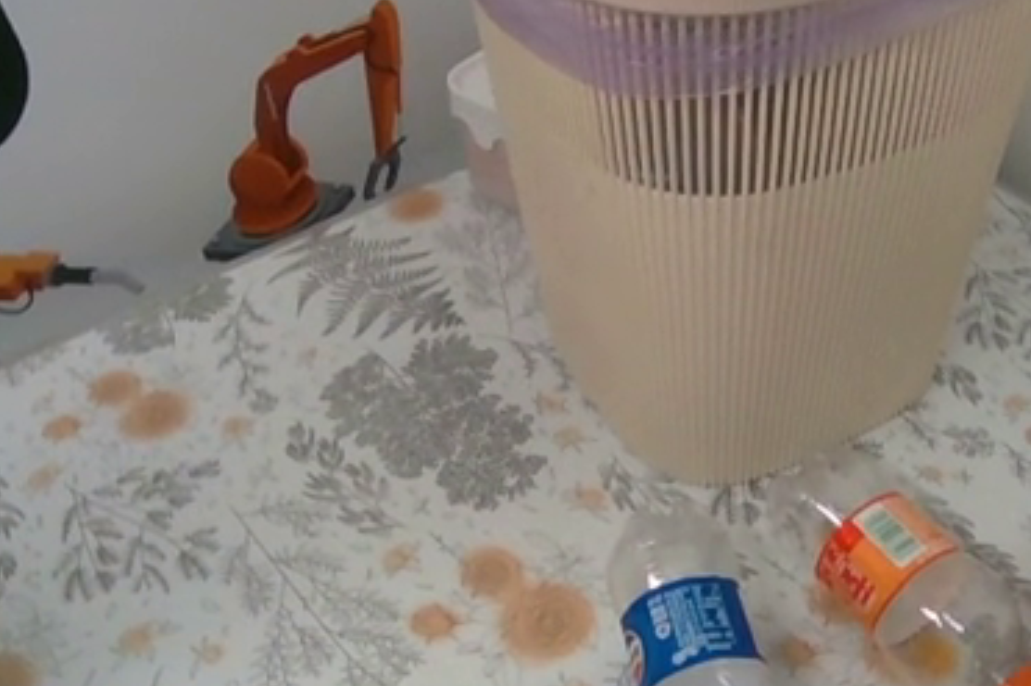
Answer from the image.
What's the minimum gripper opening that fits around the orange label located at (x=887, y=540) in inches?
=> Around 2.1 in
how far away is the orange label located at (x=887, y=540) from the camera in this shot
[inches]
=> Around 19.2 in
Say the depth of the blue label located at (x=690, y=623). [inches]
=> Around 18.3 in
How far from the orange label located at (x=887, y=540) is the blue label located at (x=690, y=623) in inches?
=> Around 3.8 in
